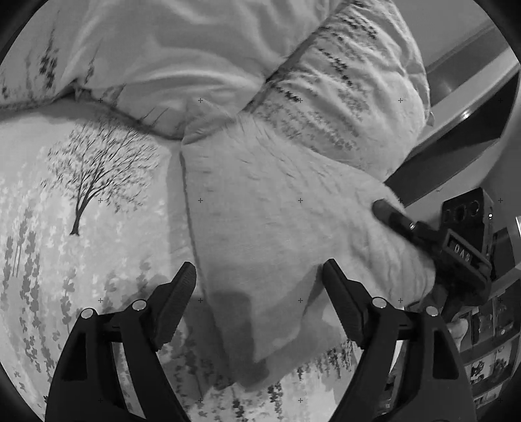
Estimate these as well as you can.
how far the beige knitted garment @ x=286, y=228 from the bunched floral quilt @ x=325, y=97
Approximately 196 mm
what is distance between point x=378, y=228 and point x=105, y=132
Approximately 248 mm
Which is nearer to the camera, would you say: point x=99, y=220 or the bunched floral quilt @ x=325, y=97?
Point x=99, y=220
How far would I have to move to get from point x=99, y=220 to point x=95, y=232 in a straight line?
Approximately 9 mm
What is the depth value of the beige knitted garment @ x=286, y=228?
Approximately 131 mm
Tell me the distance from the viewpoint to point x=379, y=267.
Approximately 131 mm
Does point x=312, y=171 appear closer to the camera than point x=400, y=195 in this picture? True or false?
True
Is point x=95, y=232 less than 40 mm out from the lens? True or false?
False
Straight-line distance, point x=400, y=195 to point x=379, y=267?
Approximately 1656 mm
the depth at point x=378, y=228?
Approximately 143 mm
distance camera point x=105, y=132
Approximately 129 mm
